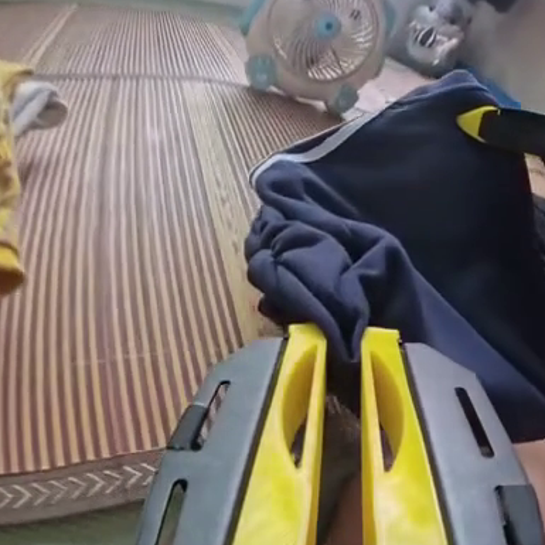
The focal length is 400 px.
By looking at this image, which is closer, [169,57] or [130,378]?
[130,378]

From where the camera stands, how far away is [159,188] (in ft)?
1.611

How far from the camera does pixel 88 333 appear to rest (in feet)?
1.088

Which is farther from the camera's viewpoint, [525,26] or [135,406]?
[525,26]

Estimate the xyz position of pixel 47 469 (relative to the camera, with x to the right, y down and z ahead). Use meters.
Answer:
(-0.172, 0.133, 0.247)

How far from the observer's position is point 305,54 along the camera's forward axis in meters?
0.804

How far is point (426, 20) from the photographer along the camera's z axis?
1.682 meters

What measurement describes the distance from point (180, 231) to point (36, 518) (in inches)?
12.45

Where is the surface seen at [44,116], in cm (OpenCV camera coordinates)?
(-29.2, -20.5, 45.8)

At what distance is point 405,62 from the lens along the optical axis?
176.3 centimetres

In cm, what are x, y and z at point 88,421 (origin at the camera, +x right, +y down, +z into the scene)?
(-14.7, 10.7, 28.0)

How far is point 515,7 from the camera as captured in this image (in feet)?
5.309

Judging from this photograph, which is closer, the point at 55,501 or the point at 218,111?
the point at 55,501

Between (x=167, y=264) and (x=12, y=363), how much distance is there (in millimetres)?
178

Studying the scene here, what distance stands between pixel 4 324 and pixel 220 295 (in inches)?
8.15

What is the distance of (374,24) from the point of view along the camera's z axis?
2.590ft

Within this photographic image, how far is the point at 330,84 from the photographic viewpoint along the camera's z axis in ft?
2.748

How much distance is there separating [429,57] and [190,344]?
6.330 ft

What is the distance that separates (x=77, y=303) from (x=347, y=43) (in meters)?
0.773

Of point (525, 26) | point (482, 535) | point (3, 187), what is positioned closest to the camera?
point (482, 535)

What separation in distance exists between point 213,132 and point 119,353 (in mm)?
421

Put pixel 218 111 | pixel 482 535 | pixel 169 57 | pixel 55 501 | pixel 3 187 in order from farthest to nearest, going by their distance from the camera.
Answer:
pixel 169 57 > pixel 218 111 > pixel 3 187 > pixel 55 501 > pixel 482 535

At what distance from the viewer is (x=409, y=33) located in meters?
1.733
